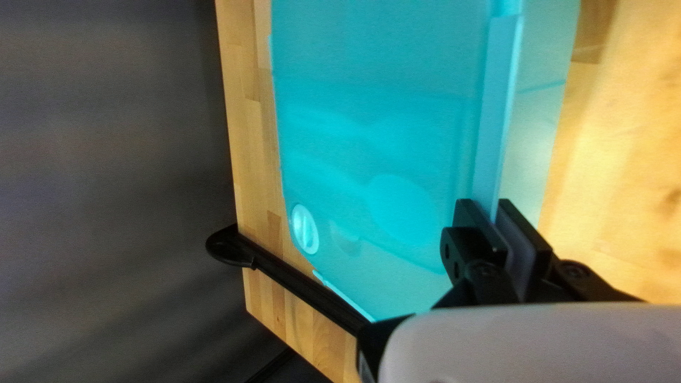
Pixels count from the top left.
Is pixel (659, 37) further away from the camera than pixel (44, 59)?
no
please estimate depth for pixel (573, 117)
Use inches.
8.8 inches
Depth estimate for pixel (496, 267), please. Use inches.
4.6 inches
